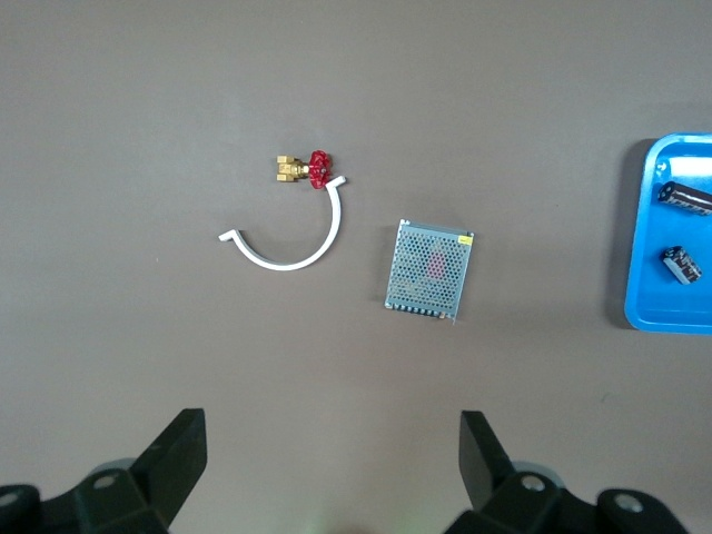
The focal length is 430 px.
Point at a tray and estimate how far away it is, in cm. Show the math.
Position in the image: (661, 305)
Edge pixels: (668, 136), (668, 332)
Size in the image = 332 − 136 = 196 px
True size ≈ 26.0 cm
Distance = focal length × true size / size in the image = 430 × 26.0 / 196 = 57.0 cm
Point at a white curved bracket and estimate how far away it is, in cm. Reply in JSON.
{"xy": [234, 234], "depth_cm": 62.6}
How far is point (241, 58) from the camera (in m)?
0.596
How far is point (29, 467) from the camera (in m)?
0.728
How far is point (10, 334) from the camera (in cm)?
69.0
